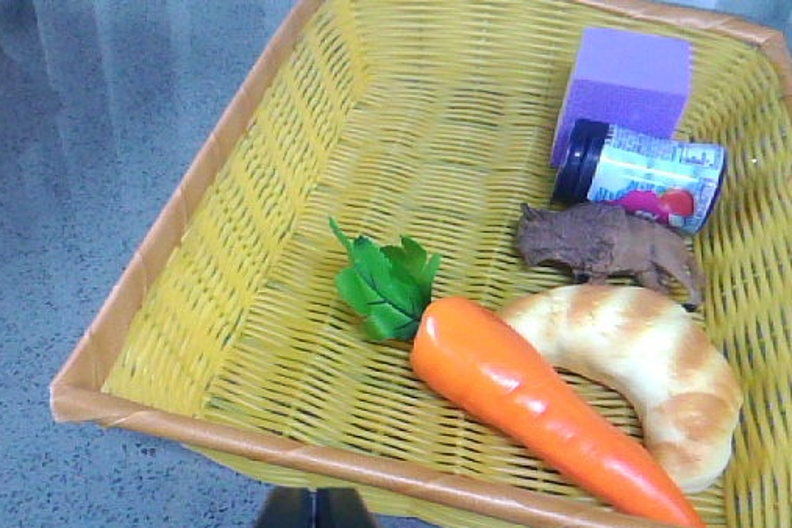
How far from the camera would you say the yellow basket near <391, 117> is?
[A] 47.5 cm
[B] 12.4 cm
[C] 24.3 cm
A
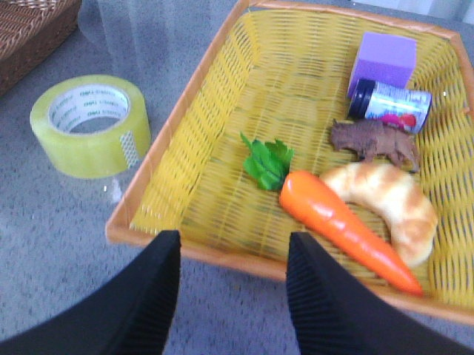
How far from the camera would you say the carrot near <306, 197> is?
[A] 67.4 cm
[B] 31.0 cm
B
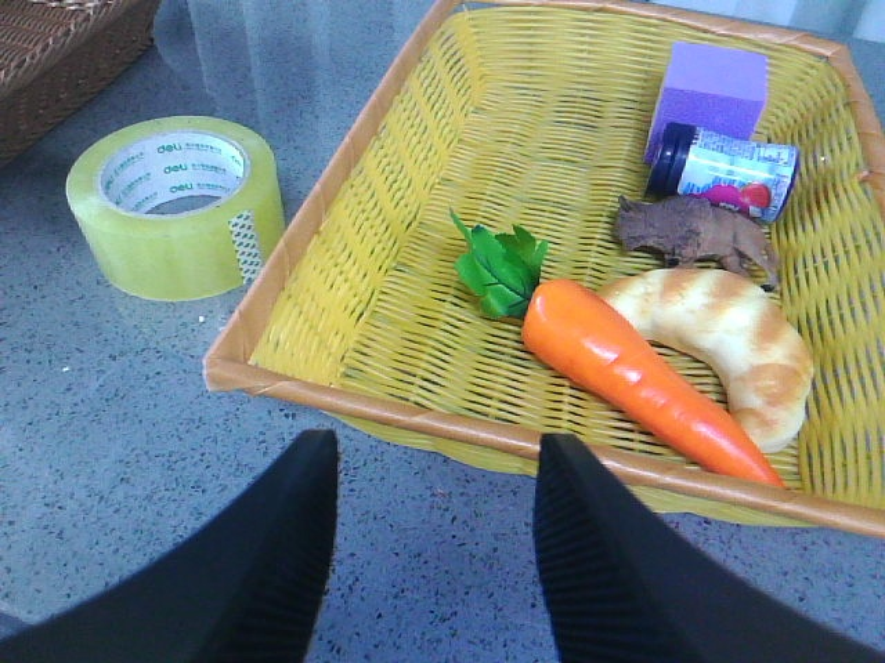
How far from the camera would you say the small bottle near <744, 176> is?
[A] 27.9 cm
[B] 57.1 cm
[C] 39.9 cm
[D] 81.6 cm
C
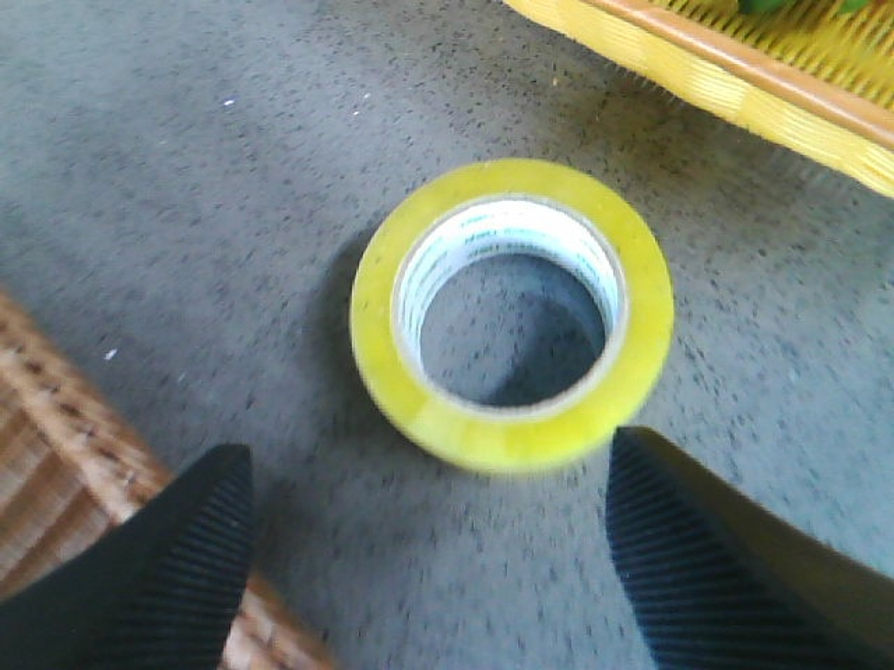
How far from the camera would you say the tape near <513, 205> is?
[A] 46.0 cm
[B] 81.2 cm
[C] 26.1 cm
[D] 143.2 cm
C
